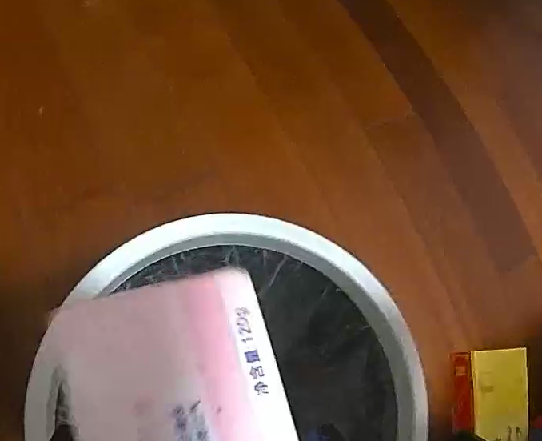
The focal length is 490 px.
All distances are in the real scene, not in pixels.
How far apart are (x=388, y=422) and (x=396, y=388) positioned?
0.97 inches

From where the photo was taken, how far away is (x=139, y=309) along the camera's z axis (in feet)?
0.35

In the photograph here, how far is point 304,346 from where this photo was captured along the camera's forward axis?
366 millimetres

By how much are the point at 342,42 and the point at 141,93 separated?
1.134 feet

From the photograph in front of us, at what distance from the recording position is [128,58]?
0.62 metres

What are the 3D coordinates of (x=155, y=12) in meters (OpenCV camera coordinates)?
(-0.157, -0.313, 0.666)

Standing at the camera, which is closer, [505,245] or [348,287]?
[348,287]

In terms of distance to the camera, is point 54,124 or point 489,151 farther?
point 489,151

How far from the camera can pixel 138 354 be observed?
0.10 metres

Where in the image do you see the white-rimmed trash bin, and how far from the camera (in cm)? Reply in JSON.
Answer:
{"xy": [381, 307], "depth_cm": 30.1}

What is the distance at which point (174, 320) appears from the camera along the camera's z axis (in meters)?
0.11

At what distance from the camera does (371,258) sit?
630 millimetres

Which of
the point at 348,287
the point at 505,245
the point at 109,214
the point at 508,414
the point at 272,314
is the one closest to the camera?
the point at 508,414

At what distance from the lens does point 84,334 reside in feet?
0.34

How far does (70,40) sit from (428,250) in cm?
57.2

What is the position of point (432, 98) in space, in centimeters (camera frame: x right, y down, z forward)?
(27.4, -21.1, 78.4)

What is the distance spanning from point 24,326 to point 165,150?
26.8 cm

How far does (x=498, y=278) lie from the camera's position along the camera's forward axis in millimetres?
702
